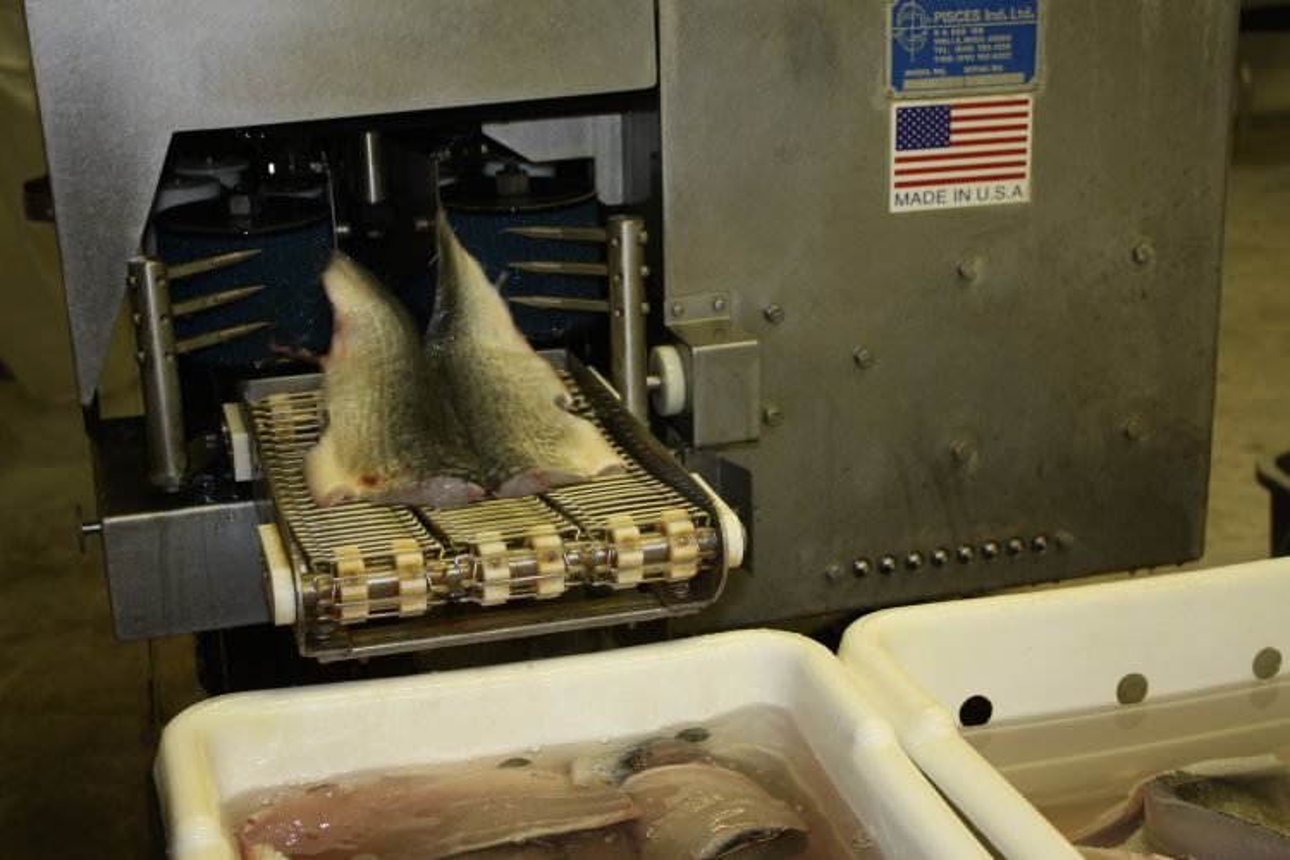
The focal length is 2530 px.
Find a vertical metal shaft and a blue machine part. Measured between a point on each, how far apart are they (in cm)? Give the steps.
Vertical metal shaft: pixel (159, 372), depth ≈ 199.0 cm
Blue machine part: pixel (272, 269), depth ≈ 210.8 cm
Offset in the image plane ≈ 11.4 cm
Depth offset = 210.8 - 199.0 = 11.8 cm
Distance = sqrt(offset in the image plane^2 + depth offset^2) = sqrt(11.4^2 + 11.8^2) = 16.4 cm
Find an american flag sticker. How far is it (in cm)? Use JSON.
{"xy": [960, 152], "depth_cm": 220.5}
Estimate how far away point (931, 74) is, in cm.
218.1
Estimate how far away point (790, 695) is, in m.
1.868
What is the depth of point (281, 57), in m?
1.971
